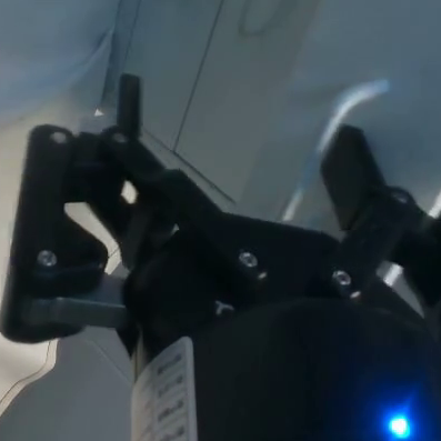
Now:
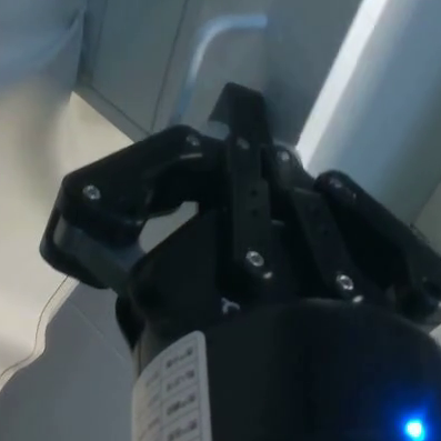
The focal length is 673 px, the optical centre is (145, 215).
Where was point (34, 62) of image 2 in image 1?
[63, 80]
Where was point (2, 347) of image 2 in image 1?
[14, 359]
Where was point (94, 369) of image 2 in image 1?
[97, 387]
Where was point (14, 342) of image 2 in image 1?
[26, 355]
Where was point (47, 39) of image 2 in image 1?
[76, 57]
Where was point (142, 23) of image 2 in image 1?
[170, 45]
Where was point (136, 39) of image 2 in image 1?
[163, 60]
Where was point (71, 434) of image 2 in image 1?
out of view
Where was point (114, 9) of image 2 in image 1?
[143, 30]
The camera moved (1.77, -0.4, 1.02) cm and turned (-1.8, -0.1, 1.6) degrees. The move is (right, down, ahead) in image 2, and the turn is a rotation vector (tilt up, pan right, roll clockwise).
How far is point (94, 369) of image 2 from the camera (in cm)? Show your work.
Same point in image 1: (97, 387)
Lens distortion: small
With the camera's turn undone = (97, 387) rotated by (1.8, 0.1, -1.6) degrees = (103, 366)
Parallax in x = 103 - 94 = 9 px, too small to triangulate
Depth ≈ 145.4 cm
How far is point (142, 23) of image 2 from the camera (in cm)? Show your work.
Same point in image 1: (170, 45)
Lens distortion: small
With the camera's turn undone = (170, 45) rotated by (1.8, 0.1, -1.6) degrees = (166, 22)
Parallax in x = 166 - 142 = 24 px
Pixels from centre = 166 - 145 = 21 px
Depth = (focal length · move right - pixels from centre · move ahead) / parallax = (673 · 1.77 - 21 · 1.02) / 24 = (1191.21 - 21.42) / 24 = 1169.79 / 24 = 48.7 cm
